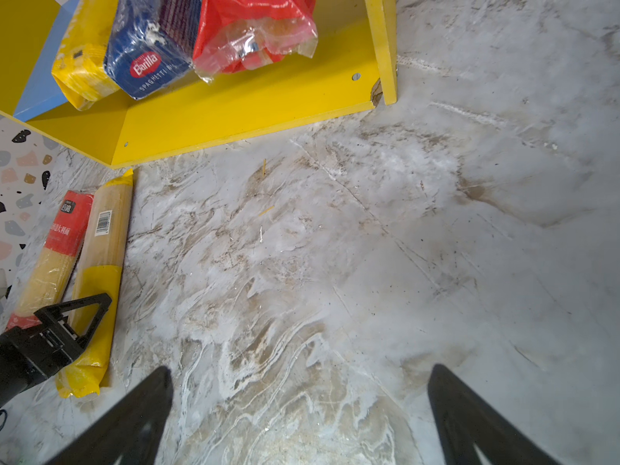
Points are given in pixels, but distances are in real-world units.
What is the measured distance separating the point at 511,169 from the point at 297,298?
21.6cm

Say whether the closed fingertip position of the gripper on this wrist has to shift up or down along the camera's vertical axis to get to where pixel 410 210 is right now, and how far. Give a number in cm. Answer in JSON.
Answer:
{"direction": "up", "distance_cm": 6.9}

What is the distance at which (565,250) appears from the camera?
0.194m

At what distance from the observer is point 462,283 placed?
0.213m

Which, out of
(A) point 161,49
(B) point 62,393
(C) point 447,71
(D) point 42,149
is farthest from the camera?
(D) point 42,149

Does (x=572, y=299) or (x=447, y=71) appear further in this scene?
(x=447, y=71)

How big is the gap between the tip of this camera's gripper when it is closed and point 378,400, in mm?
154

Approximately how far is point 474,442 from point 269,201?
273mm

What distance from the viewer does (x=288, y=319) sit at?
0.862 feet

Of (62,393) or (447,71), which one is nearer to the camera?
(447,71)

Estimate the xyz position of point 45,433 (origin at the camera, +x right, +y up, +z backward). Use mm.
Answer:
(-382, -271, -362)

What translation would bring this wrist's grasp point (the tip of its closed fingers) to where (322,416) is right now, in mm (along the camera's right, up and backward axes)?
(14, -99, -132)

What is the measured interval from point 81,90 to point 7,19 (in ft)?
1.021

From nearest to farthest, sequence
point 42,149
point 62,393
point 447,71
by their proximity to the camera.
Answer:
point 447,71 → point 62,393 → point 42,149

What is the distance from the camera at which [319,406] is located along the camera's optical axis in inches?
9.06

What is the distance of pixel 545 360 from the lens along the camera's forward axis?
0.182 meters

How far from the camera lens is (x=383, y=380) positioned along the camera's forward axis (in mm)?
216

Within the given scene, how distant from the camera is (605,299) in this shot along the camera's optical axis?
0.179m

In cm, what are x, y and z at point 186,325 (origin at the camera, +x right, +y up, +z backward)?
(-15.1, -10.6, -31.3)

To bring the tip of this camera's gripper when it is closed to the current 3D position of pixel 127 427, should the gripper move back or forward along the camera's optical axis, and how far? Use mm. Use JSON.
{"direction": "back", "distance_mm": 26}

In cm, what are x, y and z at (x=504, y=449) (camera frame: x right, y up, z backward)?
(4.5, -4.7, -6.3)

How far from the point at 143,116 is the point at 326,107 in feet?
1.209

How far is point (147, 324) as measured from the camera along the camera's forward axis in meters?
0.340

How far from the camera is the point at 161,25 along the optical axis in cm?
16.3

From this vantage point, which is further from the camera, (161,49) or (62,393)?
(62,393)

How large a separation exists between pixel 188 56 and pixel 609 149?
1.024 feet

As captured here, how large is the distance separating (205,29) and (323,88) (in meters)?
0.187
